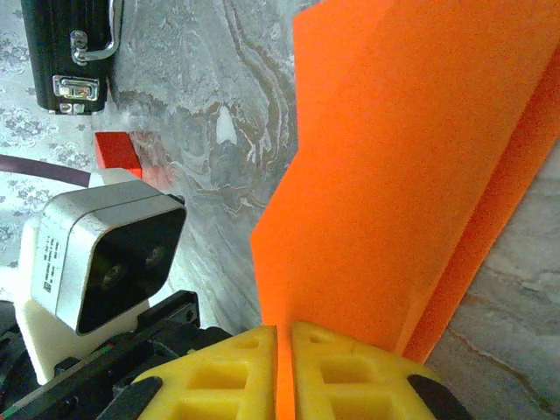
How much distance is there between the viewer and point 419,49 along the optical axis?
7.9 centimetres

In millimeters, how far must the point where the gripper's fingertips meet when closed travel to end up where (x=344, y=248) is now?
31

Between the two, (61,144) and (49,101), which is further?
(61,144)

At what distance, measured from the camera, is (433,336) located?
83 mm

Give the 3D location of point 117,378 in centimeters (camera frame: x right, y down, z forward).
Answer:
(-6.1, 6.3, 12.7)

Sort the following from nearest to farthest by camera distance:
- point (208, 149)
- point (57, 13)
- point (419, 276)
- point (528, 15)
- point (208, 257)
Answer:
point (528, 15) < point (419, 276) < point (208, 149) < point (208, 257) < point (57, 13)

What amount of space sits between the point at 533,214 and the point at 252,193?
4.09 inches

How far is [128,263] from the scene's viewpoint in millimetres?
112

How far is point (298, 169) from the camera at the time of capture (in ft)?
0.387

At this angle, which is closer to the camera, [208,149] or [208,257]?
[208,149]

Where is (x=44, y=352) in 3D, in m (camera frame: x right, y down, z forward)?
(-0.085, 0.051, 0.122)

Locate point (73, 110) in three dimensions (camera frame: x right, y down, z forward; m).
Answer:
(-0.227, -0.109, 0.369)

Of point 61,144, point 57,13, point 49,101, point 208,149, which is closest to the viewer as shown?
point 208,149

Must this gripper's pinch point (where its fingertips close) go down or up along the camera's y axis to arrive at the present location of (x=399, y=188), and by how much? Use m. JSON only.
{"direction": "up", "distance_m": 0.041}

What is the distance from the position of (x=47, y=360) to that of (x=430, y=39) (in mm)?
159

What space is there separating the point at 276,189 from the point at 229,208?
0.045m

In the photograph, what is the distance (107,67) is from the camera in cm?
34.9

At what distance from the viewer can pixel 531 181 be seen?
62mm

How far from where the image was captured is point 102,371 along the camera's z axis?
0.398ft

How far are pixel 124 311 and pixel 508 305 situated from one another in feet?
0.388

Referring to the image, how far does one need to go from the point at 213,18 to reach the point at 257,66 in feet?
0.153

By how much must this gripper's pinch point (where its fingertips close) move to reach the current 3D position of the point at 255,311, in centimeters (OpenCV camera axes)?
(-1.3, 1.2, 6.6)

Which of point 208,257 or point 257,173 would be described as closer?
point 257,173

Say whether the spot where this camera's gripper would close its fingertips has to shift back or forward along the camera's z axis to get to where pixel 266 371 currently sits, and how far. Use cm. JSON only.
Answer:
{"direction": "back", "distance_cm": 2.7}

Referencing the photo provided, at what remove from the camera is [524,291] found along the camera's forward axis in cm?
6.5

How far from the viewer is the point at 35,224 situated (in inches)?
4.01

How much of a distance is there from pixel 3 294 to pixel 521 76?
2.459 feet
